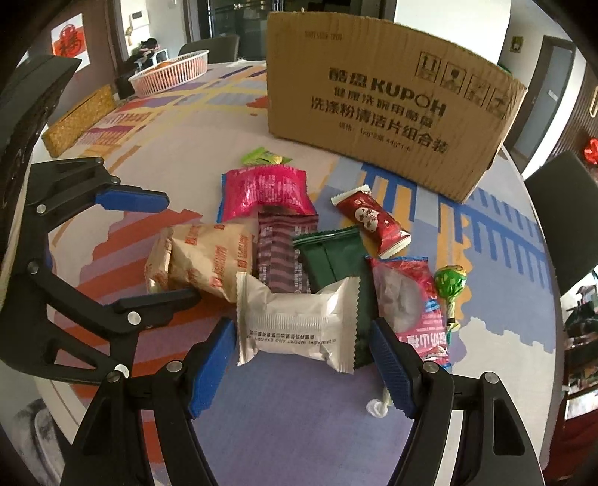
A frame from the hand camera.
[request] The surface at <403, 211> is it farther from camera than the dark green pack seen at <333, 256>? Answer in JSON.
[reply] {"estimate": true}
[request] Verify: the red packet seen at <370, 221> has smaller depth from the camera than the green lollipop seen at <450, 284>. Answer in JSON.
[reply] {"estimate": false}
[request] Estimate the camera's range to the white packet seen at <299, 323>. Report lengths in cm. Answer in JSON.
[reply] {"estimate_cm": 10.2}
[request] Estimate how far from the lens the pink pack seen at <267, 193> is. Report lengths in cm. Answer in JSON.
[reply] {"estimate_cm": 16.1}
[request] If you measured straight from the surface at <400, 80> to the pink pack seen at <267, 193> with a ruler, what would you get in cm? Answer in JSON.
[reply] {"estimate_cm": 14.0}
[request] Range to the surface at <332, 177> in cm? Answer in JSON.
[reply] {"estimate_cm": 20.4}
[request] quick check: the surface at <214, 437> or the surface at <456, 288> closer to cam? Answer in JSON.
[reply] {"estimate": "surface at <214, 437>"}
[request] Which is at a greater distance from the camera, the surface at <213, 285> or the surface at <439, 257>? Answer in JSON.
[reply] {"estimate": "surface at <439, 257>"}
